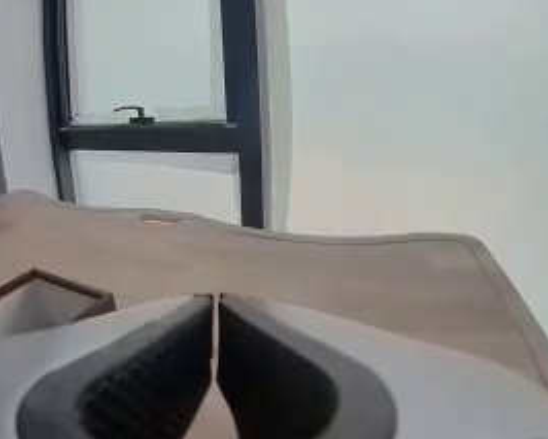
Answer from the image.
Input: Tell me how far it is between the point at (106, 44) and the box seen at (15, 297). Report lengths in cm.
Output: Approximately 114.3 centimeters
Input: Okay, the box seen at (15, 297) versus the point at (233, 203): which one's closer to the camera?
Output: The box seen at (15, 297)
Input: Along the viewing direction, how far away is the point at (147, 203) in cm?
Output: Approximately 120.3 centimeters
